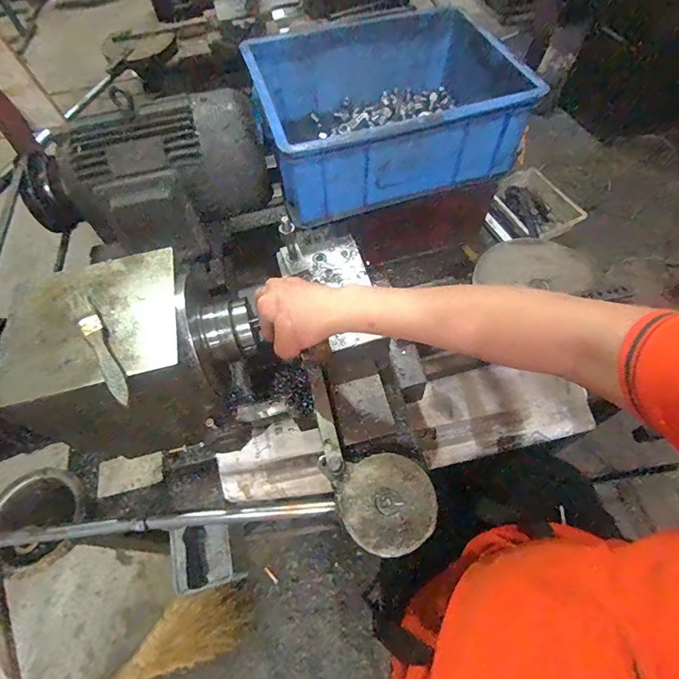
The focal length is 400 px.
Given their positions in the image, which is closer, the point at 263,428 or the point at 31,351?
the point at 31,351

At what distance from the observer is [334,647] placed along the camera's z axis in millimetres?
1132

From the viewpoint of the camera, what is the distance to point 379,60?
75.3 cm

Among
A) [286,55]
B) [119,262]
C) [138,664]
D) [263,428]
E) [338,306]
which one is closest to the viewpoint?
[338,306]

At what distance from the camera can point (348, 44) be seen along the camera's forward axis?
725mm

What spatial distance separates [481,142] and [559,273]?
0.235 m

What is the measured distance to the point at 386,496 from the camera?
436 millimetres

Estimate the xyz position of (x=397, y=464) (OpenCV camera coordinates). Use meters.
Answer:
(0.064, 0.139, 0.449)

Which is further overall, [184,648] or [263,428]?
[184,648]

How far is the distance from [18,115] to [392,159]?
2.200 ft

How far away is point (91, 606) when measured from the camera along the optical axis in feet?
3.943

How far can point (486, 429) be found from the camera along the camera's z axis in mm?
628

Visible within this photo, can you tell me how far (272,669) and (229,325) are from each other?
111.7 cm

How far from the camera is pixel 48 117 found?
73.6 cm

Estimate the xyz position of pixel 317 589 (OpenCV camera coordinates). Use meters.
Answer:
(-0.063, 0.734, 1.192)

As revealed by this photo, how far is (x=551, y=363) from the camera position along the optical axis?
32.9cm

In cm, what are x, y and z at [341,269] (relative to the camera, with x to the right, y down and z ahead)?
(0.3, -9.7, 55.7)

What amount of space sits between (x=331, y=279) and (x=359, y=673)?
1132 millimetres

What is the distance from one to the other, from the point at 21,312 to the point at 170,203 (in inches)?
10.49

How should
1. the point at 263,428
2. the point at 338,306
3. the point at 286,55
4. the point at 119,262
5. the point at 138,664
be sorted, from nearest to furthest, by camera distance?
the point at 338,306 < the point at 119,262 < the point at 263,428 < the point at 286,55 < the point at 138,664

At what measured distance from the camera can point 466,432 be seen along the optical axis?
0.629m

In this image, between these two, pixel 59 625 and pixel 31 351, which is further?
pixel 59 625

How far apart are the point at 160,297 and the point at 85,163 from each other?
0.334 meters
